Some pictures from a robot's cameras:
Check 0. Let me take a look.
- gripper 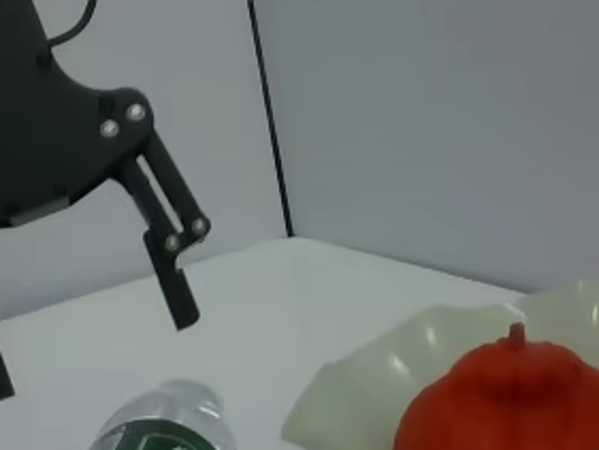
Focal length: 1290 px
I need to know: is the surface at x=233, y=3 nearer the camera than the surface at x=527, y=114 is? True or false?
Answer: False.
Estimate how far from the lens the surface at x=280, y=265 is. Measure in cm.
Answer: Roughly 91.2 centimetres.
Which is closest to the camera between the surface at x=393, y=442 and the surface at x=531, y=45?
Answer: The surface at x=393, y=442.
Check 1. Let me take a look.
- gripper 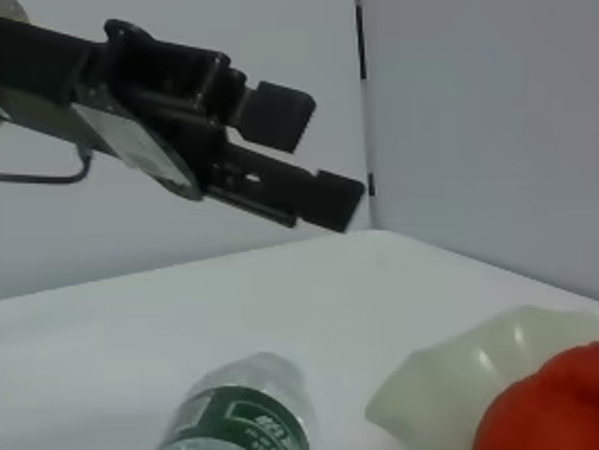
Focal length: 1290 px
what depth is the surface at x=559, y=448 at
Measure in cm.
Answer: Roughly 47.0 centimetres.
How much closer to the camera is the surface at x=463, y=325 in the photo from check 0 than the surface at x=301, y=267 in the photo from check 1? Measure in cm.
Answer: 34.0 centimetres.
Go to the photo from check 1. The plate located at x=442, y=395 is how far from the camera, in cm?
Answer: Roughly 52.3 centimetres.
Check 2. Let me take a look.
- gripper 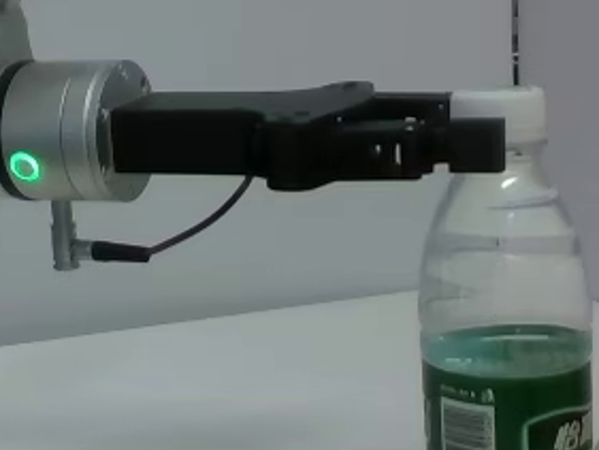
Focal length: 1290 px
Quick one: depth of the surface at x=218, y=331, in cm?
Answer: Roughly 86.8 centimetres.
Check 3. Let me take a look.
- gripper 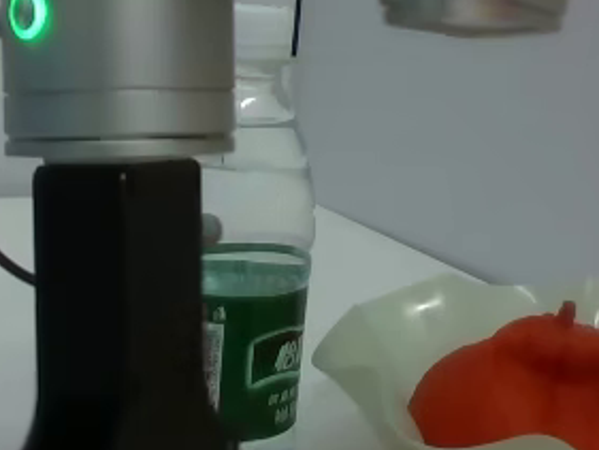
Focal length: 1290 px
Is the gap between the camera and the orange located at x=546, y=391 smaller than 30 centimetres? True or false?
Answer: False.
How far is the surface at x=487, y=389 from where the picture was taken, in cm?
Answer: Roughly 46.4 centimetres.
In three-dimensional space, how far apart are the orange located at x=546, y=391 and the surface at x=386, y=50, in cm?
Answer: Roughly 44.1 centimetres.
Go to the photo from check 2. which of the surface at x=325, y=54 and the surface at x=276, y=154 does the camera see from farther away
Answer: The surface at x=325, y=54.
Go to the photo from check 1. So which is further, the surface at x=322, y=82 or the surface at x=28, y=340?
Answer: The surface at x=322, y=82.
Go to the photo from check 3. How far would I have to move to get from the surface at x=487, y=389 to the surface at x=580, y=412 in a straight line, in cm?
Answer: Roughly 3.2 centimetres.
